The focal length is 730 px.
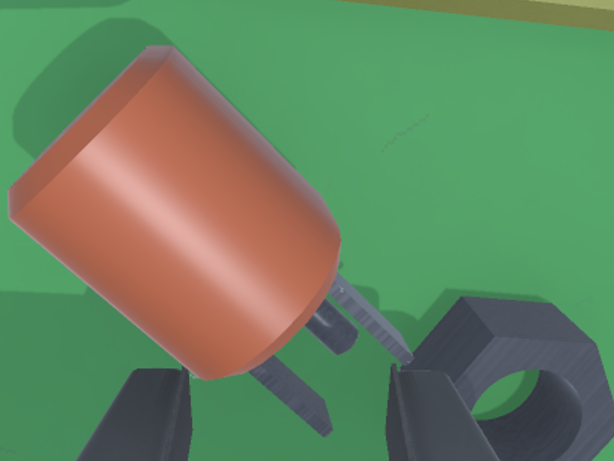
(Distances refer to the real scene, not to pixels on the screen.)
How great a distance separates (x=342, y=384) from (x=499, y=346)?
2.6 cm

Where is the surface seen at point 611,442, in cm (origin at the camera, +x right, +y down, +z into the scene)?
(5.1, 3.5, 12.5)

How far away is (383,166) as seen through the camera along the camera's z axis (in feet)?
0.339

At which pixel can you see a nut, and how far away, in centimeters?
(553, 408), 11.3 centimeters

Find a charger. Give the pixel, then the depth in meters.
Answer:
[195, 230], 0.068 meters

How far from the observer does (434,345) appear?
110 mm

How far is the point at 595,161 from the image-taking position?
0.108 metres

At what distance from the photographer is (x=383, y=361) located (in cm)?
11.4

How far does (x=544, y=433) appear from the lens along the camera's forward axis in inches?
4.41

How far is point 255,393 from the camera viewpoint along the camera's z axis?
112 millimetres

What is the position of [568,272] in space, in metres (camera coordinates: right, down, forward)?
(0.040, 0.006, 0.113)

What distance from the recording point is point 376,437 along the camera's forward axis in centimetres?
11.8

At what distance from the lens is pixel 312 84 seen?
0.322 ft
